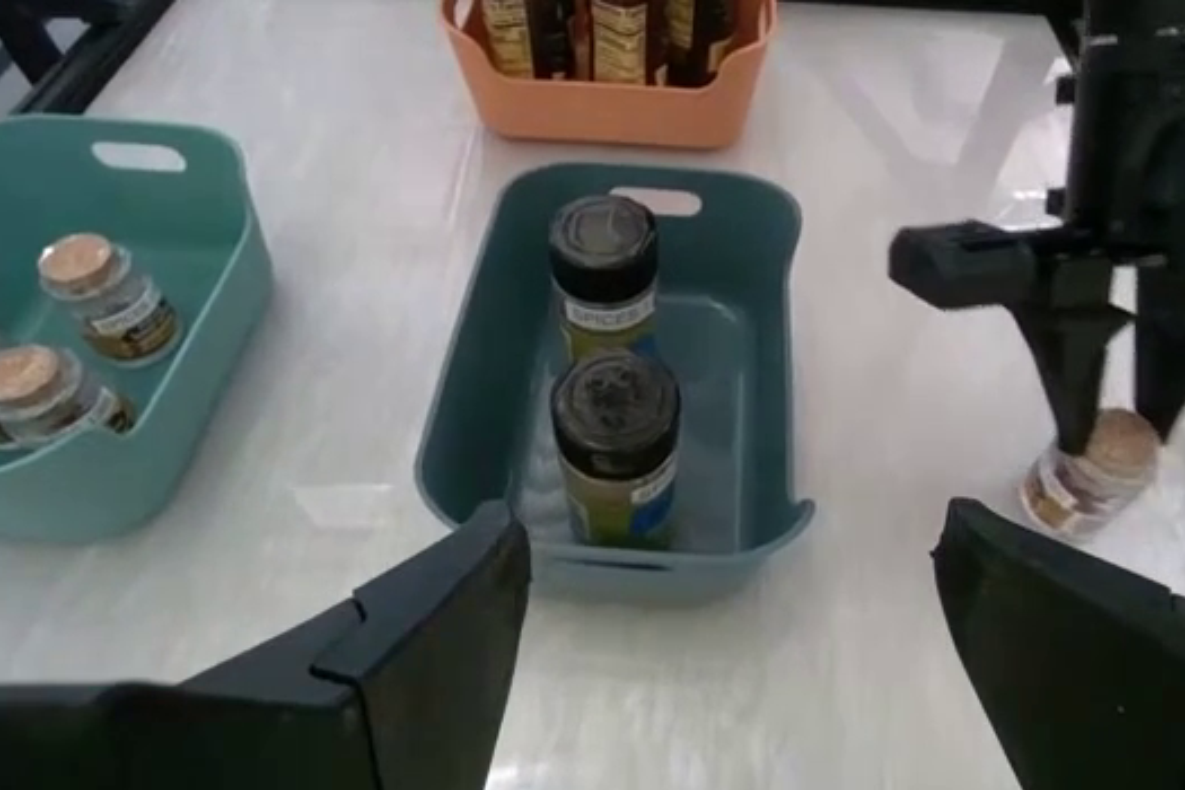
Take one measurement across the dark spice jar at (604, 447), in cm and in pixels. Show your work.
True span: about 4.0 cm
Opposite edges: (557, 445), (675, 451)
Apparent span = sqrt((675 - 557)^2 + (451 - 445)^2) = 118 px
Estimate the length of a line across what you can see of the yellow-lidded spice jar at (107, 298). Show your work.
True span: about 3.4 cm
Opposite edges: (80, 321), (139, 273)
Apparent span = sqrt((139 - 80)^2 + (321 - 273)^2) = 76 px
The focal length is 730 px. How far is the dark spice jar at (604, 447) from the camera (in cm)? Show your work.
Depth = focal length * true span / apparent span = 730 * 4.0 / 118 = 24.7 cm
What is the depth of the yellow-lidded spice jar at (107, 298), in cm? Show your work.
Depth = focal length * true span / apparent span = 730 * 3.4 / 76 = 32.7 cm
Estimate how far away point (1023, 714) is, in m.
0.084
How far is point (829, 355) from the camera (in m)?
0.399
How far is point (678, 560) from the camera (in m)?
0.244
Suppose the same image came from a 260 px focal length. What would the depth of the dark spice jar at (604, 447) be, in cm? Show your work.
Depth = focal length * true span / apparent span = 260 * 4.0 / 118 = 8.8 cm
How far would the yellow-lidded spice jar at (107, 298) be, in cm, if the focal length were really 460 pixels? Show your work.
Depth = focal length * true span / apparent span = 460 * 3.4 / 76 = 20.6 cm
